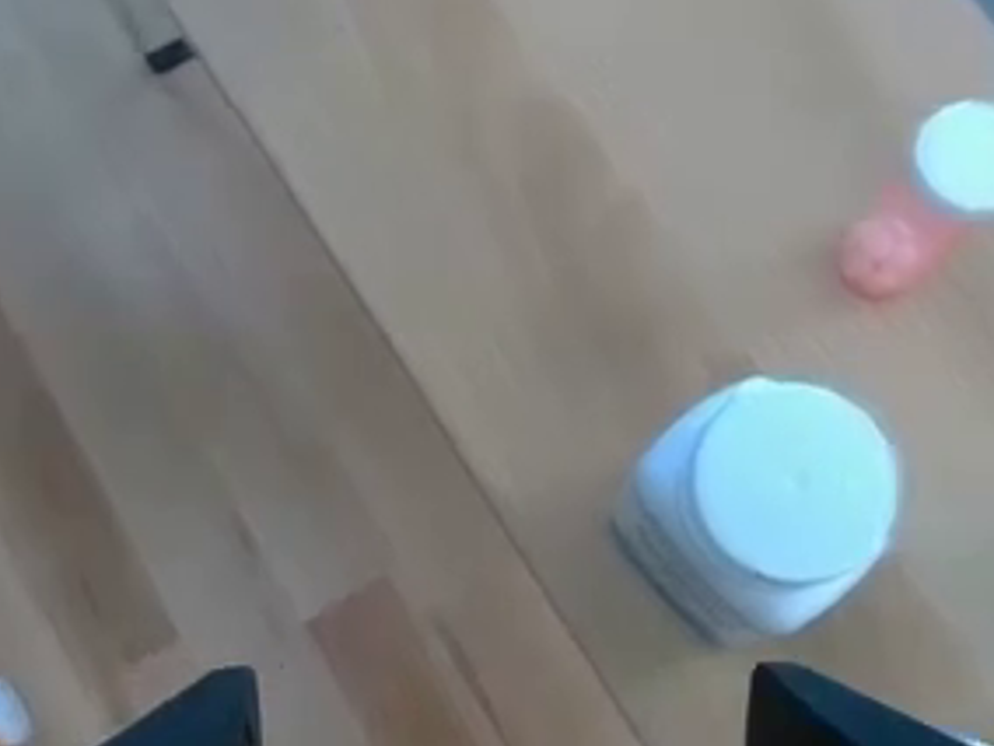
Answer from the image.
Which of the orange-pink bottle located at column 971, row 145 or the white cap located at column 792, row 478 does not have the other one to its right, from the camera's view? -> the orange-pink bottle
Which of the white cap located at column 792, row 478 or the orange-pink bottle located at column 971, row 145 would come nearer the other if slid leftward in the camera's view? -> the orange-pink bottle
